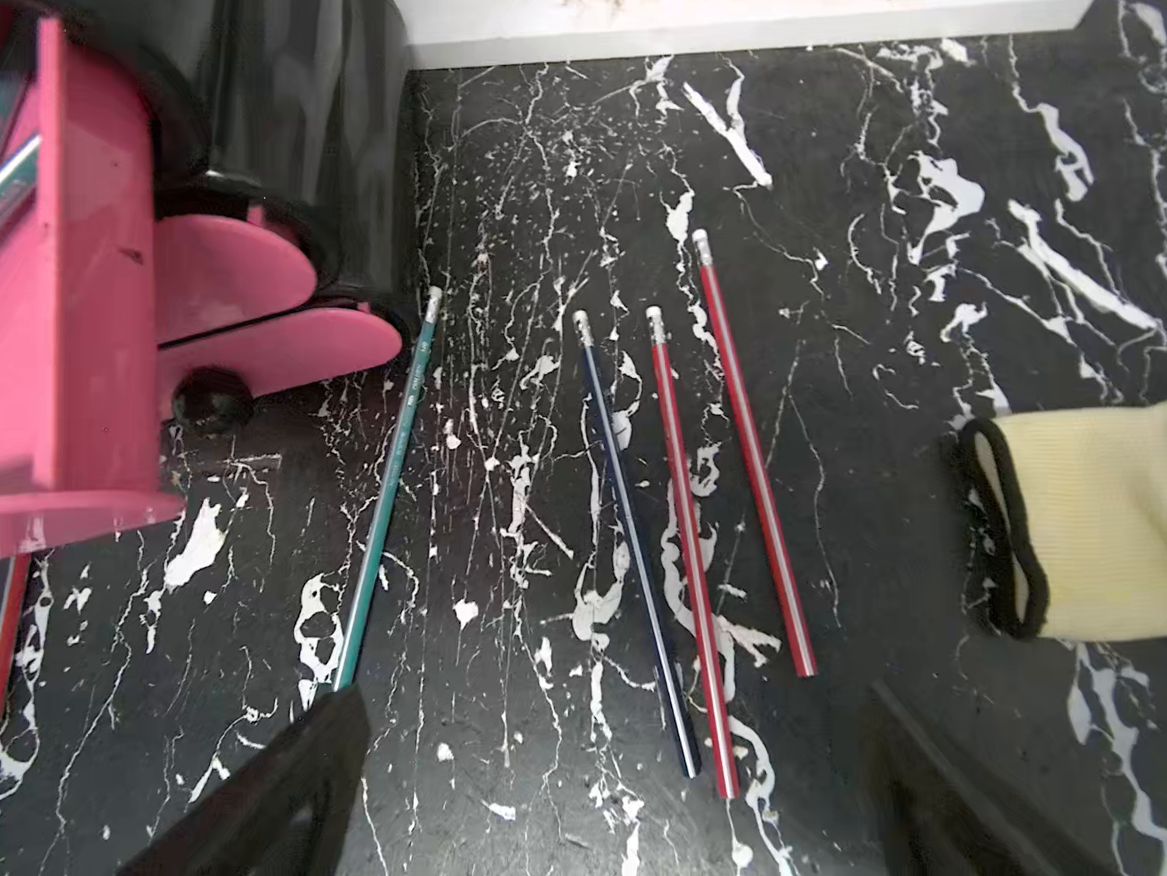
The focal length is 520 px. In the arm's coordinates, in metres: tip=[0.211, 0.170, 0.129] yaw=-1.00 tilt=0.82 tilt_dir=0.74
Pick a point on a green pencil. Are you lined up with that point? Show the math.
Green pencil: pixel (435, 293)
Spot straight below the gripper: (671, 665)
Gap right in the image ≈ -0.118 m
Gap up in the image ≈ 0.166 m
Image right, in the arm's axes = (cos(yaw), sin(yaw)) = (cos(-1.00), sin(-1.00)) = (0.540, -0.841)
Image up, in the arm's axes = (-sin(yaw), cos(yaw)) = (0.841, 0.540)
Move = gap right × image right + gap up × image up = -0.118 × (0.540, -0.841) + 0.166 × (0.841, 0.540) = (0.076, 0.189) m
New position = tip + move = (0.211, 0.170) + (0.076, 0.189) = (0.287, 0.359) m
Distance to move = √(0.076² + 0.189²) = 0.204 m
Lined up (within 0.02 m)? 0.204 ≥ 0.02, so no
